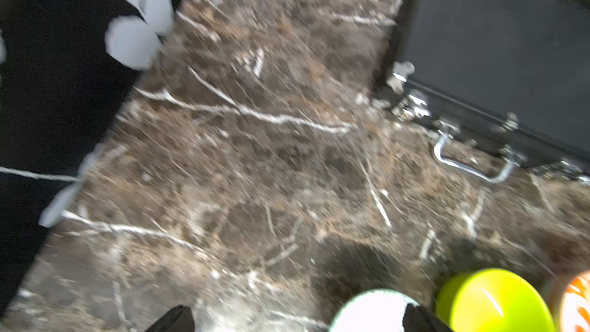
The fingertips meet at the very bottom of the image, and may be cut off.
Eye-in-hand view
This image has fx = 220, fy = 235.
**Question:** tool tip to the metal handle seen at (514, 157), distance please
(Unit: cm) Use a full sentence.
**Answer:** The gap from the gripper tips to the metal handle seen at (514, 157) is around 35.3 centimeters.

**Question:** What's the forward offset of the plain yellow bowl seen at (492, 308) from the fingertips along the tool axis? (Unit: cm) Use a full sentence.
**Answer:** Along the gripper's pointing direction, the plain yellow bowl seen at (492, 308) lies ahead of the fingertips by 11.6 centimeters.

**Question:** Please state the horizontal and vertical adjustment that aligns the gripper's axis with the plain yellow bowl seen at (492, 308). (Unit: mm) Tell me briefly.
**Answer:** Go 236 millimeters right and 151 millimeters down.

